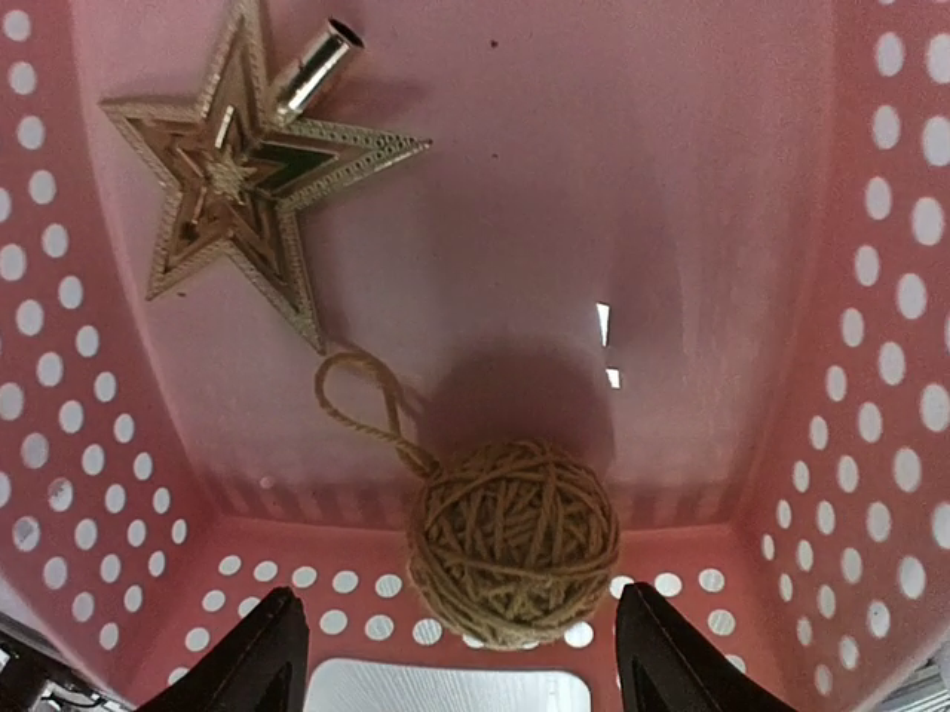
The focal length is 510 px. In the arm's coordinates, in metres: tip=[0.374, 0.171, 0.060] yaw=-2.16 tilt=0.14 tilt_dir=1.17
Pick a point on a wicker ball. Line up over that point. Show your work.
Wicker ball: at (512, 525)
Going straight down, the gripper lands at: (469, 569)
Error right in the image ~ 0.009 m
Error up in the image ~ 0.008 m
Image right, in the arm's axes = (cos(yaw), sin(yaw)) = (cos(-2.16), sin(-2.16)) = (-0.556, -0.831)
Image up, in the arm's axes = (-sin(yaw), cos(yaw)) = (0.831, -0.556)
Move = error right * image right + error up * image up = 0.009 * (-0.556, -0.831) + 0.008 * (0.831, -0.556) = (0.002, -0.012) m
Goal = tip + move = (0.374, 0.171) + (0.002, -0.012) = (0.376, 0.159) m
Length of the move = sqrt(0.002**2 + (-0.012)**2) = 0.012 m
Already lined up (within 0.02 m)? 0.012 < 0.02, so yes
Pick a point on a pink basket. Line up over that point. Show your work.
Pink basket: at (806, 562)
Going straight down, the gripper lands at: (469, 569)
Error right in the image ~ 0.088 m
Error up in the image ~ -0.008 m
Image right, in the arm's axes = (cos(yaw), sin(yaw)) = (cos(-2.16), sin(-2.16)) = (-0.556, -0.831)
Image up, in the arm's axes = (-sin(yaw), cos(yaw)) = (0.831, -0.556)
Move = error right * image right + error up * image up = 0.088 * (-0.556, -0.831) + (-0.008) * (0.831, -0.556) = (-0.056, -0.069) m
Goal = tip + move = (0.374, 0.171) + (-0.056, -0.069) = (0.318, 0.102) m
Length of the move = sqrt((-0.056)**2 + (-0.069)**2) = 0.089 m
Already lined up (within 0.02 m)? 0.089 >= 0.02, so no
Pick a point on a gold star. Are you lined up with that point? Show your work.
Gold star: at (239, 171)
Going straight down, the gripper lands at: (469, 569)
Error right in the image ~ -0.058 m
Error up in the image ~ 0.079 m
Image right, in the arm's axes = (cos(yaw), sin(yaw)) = (cos(-2.16), sin(-2.16)) = (-0.556, -0.831)
Image up, in the arm's axes = (-sin(yaw), cos(yaw)) = (0.831, -0.556)
Move = error right * image right + error up * image up = -0.058 * (-0.556, -0.831) + 0.079 * (0.831, -0.556) = (0.098, 0.004) m
Goal = tip + move = (0.374, 0.171) + (0.098, 0.004) = (0.472, 0.175) m
Length of the move = sqrt(0.098**2 + 0.004**2) = 0.098 m
Lined up (within 0.02 m)? 0.098 >= 0.02, so no
